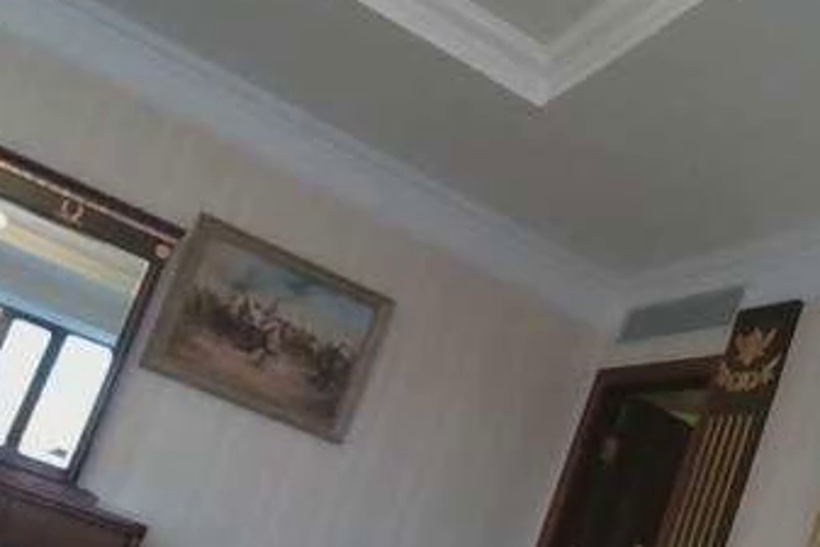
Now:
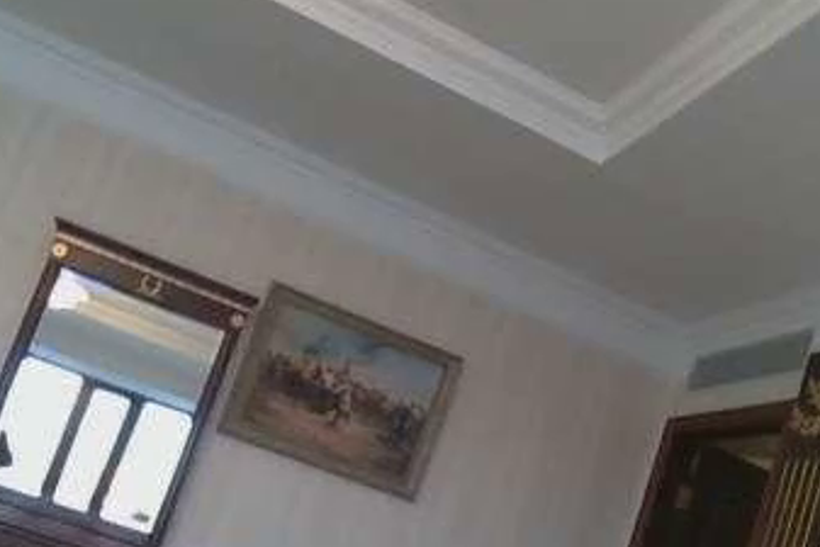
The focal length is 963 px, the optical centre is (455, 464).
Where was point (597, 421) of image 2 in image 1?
[527, 370]
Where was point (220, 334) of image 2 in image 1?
[144, 265]
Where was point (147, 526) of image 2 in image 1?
[64, 461]
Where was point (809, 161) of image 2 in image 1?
[747, 115]
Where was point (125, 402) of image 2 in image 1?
[45, 333]
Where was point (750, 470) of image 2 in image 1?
[675, 424]
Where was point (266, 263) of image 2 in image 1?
[194, 193]
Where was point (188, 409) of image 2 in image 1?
[110, 342]
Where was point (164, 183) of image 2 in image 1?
[87, 103]
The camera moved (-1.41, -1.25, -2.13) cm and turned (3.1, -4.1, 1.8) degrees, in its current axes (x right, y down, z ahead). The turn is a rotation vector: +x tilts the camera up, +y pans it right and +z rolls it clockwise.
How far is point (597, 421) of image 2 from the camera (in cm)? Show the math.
Same point in image 1: (527, 370)
Lens distortion: small
With the camera's turn undone = (527, 370) rotated by (-3.1, 4.1, -1.8) degrees = (594, 419)
Shift in x = 594 - 597 = -3 px, too small to triangulate
Depth by eye ≈ 403.4 cm
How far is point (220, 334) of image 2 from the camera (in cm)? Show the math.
Same point in image 1: (144, 265)
Lens distortion: small
With the camera's turn undone = (144, 265) rotated by (-3.1, 4.1, -1.8) degrees = (216, 331)
Shift in x = 216 - 220 = -4 px, too small to triangulate
Depth by eye ≈ 350.9 cm
